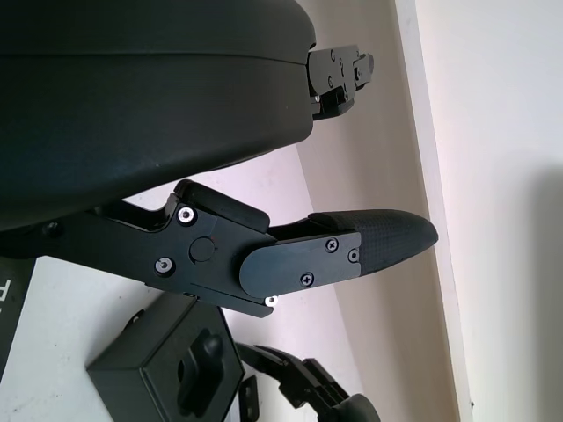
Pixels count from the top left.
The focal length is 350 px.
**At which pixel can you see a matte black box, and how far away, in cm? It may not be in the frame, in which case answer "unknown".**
(168, 374), 15.1 cm

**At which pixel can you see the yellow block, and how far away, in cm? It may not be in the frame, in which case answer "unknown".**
unknown

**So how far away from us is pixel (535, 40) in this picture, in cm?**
33.1 cm.

